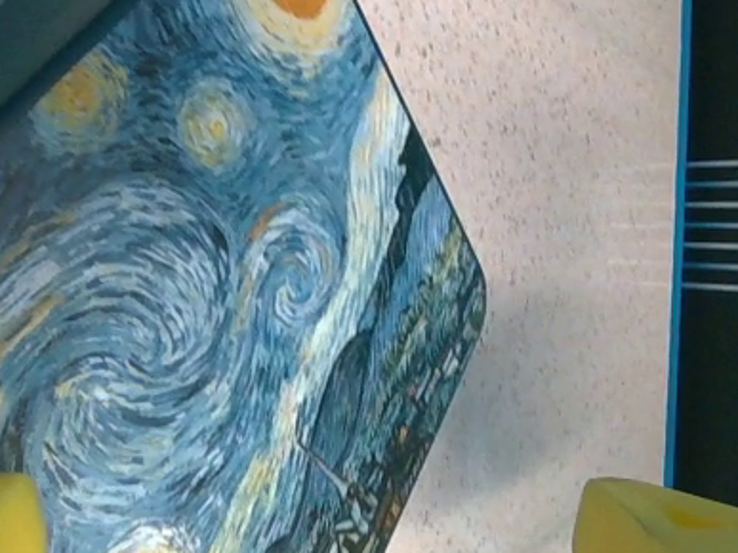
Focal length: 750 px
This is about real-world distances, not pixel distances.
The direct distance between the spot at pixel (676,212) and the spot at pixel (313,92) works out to 58.1 centimetres.
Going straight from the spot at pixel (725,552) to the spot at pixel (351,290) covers 9.2 centimetres.
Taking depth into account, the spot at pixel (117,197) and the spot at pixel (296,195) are 4.0 centimetres apart.
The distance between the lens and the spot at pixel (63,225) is 10.0 centimetres.
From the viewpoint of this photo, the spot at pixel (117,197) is 10.7 centimetres away.
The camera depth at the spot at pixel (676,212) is 65.4 centimetres.
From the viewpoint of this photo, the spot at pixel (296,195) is 13.8 centimetres away.
